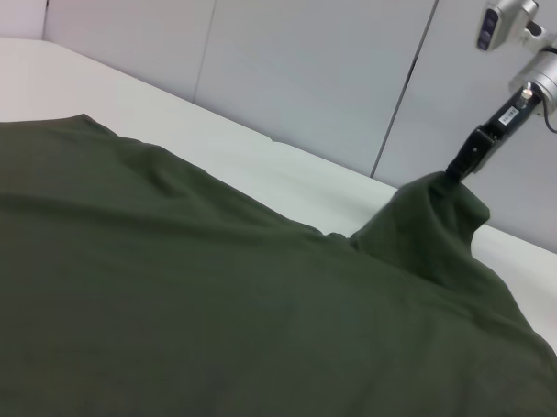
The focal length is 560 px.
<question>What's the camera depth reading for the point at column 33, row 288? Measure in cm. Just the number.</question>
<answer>40.7</answer>
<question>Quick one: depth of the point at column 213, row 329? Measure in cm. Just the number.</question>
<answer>42.3</answer>
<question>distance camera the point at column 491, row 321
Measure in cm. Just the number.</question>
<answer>56.0</answer>
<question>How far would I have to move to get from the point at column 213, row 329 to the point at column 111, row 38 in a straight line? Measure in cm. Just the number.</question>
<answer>89.8</answer>
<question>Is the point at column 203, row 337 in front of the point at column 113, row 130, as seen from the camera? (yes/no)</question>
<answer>yes</answer>
